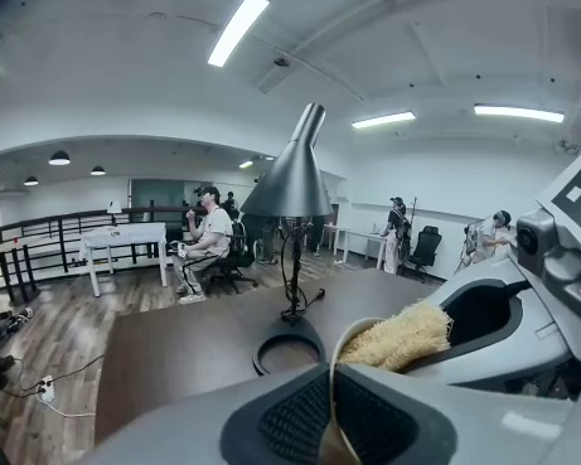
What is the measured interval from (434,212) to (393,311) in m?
3.614

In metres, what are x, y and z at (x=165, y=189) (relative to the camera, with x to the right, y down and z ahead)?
(-2.699, -0.989, 3.948)

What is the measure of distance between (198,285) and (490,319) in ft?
7.642

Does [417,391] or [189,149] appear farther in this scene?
[189,149]

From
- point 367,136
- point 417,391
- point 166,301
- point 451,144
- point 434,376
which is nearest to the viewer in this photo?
point 417,391

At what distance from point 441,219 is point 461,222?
39.0cm

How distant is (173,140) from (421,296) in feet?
12.482

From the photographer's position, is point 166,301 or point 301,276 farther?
point 301,276

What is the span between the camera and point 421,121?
2.931m

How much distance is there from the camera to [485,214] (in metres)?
2.291

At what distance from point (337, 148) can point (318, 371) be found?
16.100 feet

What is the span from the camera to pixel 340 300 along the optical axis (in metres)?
0.590

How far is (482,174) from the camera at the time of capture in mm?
2340

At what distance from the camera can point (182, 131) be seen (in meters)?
2.866

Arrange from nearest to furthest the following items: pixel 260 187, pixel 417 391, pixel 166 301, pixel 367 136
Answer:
pixel 417 391
pixel 260 187
pixel 166 301
pixel 367 136

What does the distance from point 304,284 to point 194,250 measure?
5.411 feet

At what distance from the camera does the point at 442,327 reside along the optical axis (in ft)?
0.253

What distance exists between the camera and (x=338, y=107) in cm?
342.3

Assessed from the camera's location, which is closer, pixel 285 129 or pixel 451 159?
pixel 451 159

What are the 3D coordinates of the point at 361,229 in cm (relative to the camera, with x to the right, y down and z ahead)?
(170.3, -9.7, 443.8)

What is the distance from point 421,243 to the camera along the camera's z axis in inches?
122.01

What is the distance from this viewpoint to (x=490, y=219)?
5.581 feet

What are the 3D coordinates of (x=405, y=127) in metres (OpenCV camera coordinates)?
(2.199, -2.249, 3.299)
